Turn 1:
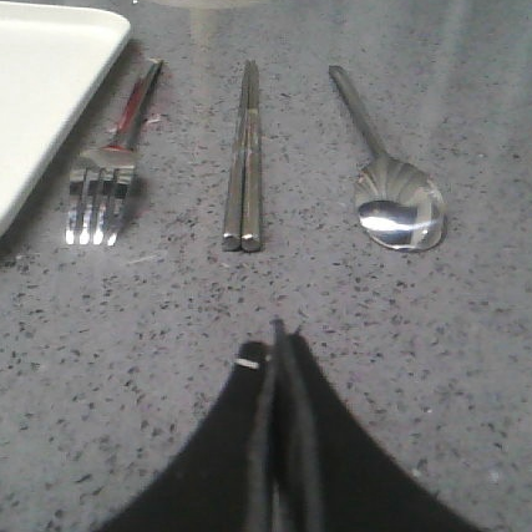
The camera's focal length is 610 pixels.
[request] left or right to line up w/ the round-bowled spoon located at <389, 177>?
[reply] right
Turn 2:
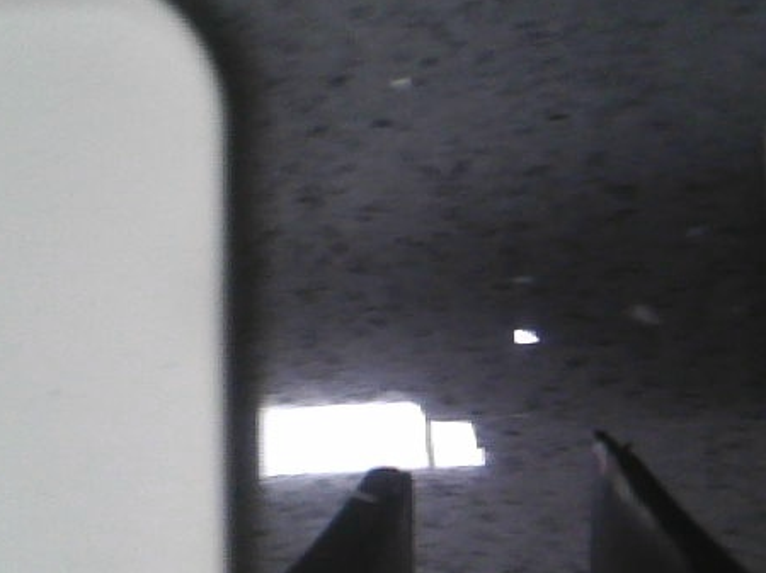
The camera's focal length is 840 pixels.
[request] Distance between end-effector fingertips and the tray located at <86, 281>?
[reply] 5.3 inches
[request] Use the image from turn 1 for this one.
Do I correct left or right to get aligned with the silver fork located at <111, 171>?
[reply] left
